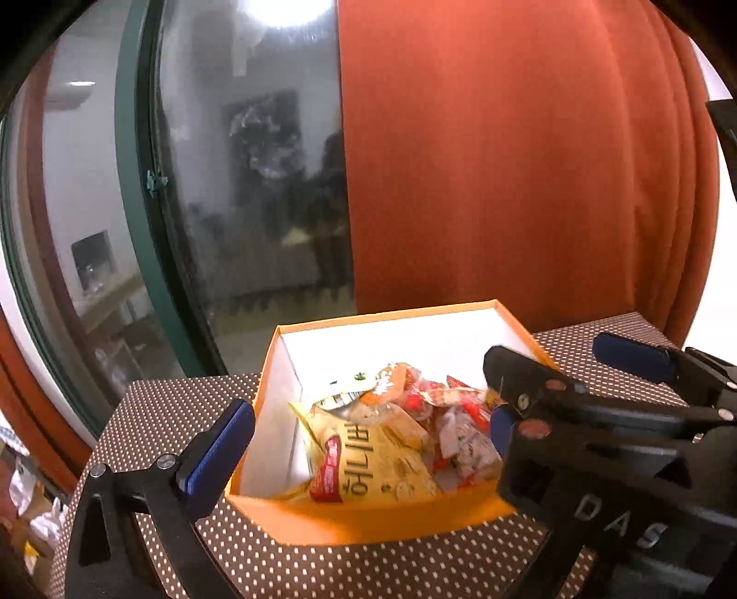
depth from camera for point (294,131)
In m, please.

0.415 meters

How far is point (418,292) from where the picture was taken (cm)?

39.9 centimeters

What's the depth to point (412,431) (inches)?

10.0 inches

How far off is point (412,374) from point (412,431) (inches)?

3.4 inches

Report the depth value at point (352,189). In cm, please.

30.9 centimeters

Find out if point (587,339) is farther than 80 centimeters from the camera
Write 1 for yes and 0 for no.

0

